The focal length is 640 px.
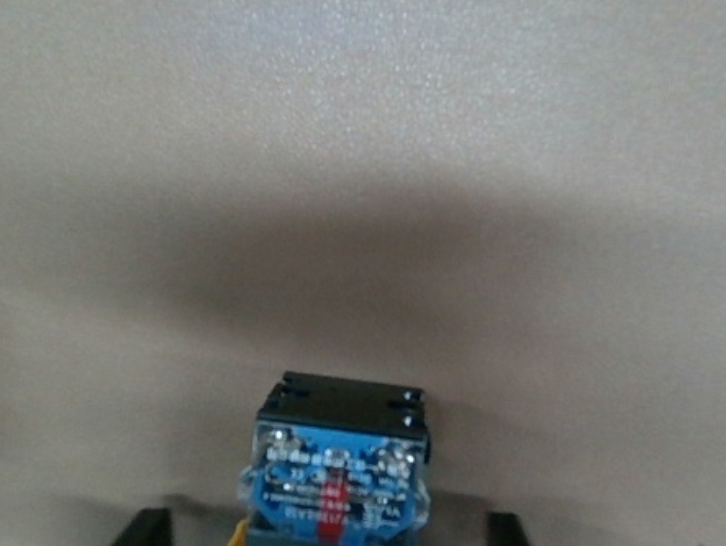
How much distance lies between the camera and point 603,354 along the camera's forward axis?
0.461 ft

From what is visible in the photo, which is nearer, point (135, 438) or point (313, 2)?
point (313, 2)

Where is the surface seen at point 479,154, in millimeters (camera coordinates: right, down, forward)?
(25, -25, 134)

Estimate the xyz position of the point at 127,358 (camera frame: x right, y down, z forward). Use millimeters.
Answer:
(-55, 20, 148)

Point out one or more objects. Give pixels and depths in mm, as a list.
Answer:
- red button (331, 509): 121 mm

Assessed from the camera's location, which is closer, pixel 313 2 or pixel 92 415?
pixel 313 2

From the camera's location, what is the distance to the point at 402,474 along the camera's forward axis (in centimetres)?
12.1

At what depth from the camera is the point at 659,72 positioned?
12.9 cm

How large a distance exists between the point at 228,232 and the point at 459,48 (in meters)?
0.062

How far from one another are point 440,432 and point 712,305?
0.067 meters

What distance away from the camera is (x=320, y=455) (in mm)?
121

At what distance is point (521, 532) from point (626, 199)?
7.5 cm

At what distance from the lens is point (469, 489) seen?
0.149 meters

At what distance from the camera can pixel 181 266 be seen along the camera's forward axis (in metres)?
0.143

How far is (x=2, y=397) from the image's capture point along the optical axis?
15.2 centimetres

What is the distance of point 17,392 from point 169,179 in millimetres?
65

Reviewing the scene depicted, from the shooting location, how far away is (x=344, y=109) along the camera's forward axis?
0.135 meters
